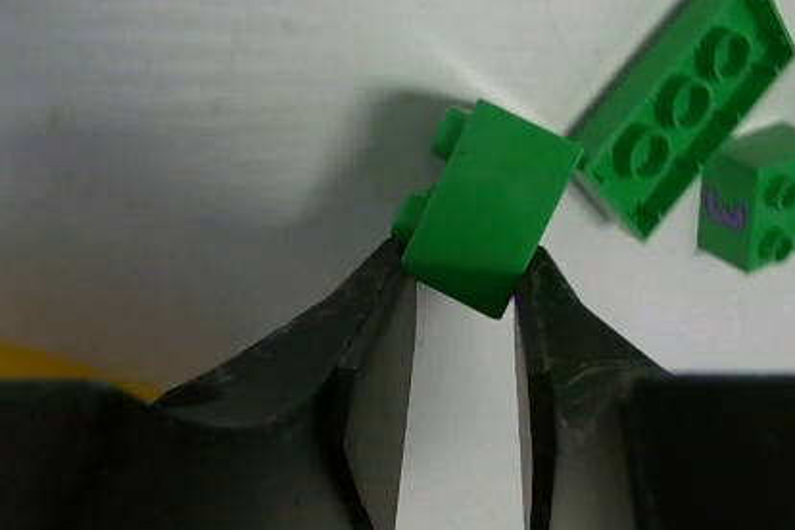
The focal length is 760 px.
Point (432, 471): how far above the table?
It's 0.0 cm up.

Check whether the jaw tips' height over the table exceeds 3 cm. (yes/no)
No

